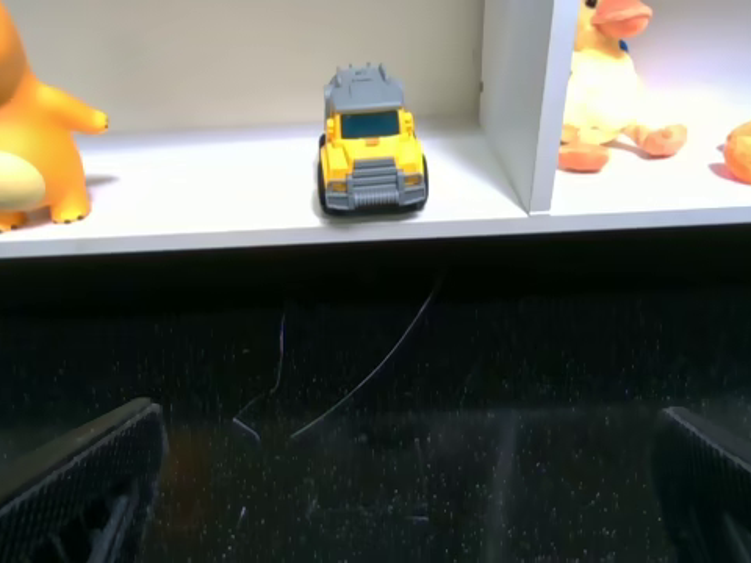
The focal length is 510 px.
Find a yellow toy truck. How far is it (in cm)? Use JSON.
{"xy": [374, 164], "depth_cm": 27.1}
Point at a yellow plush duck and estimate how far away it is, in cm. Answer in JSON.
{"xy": [603, 110], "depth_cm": 34.4}
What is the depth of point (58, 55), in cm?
42.1
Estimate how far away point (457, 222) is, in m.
0.29
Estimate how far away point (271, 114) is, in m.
0.45
